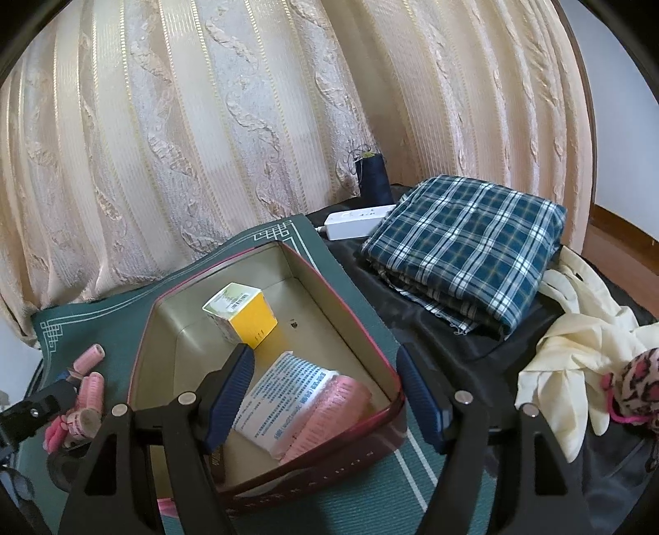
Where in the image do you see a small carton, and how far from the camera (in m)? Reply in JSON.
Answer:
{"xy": [241, 315], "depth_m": 0.213}

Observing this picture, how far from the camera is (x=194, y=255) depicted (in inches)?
18.28

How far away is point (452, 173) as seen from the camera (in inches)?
15.71

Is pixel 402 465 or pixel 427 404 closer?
pixel 427 404

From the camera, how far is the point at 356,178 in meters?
0.493

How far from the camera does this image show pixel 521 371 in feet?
0.405

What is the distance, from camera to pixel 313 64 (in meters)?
0.331

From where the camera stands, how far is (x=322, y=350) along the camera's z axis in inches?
8.27

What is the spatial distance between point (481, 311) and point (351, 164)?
40.2 centimetres

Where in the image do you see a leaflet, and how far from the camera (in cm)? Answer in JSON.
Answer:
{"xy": [280, 395], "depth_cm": 15.7}

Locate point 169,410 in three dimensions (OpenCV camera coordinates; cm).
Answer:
(-5.1, 4.3, 6.3)

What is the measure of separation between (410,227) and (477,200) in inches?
3.11

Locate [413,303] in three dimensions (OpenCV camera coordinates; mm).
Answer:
(83, 21, 226)

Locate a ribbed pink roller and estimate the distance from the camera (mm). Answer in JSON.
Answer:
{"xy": [330, 408], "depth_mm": 136}

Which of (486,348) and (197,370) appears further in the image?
(197,370)

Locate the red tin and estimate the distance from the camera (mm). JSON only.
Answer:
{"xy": [264, 490], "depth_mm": 82}

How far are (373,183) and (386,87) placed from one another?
0.215 m

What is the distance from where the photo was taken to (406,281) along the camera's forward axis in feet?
0.786

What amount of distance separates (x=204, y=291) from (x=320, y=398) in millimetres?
209

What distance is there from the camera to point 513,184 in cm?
50.5
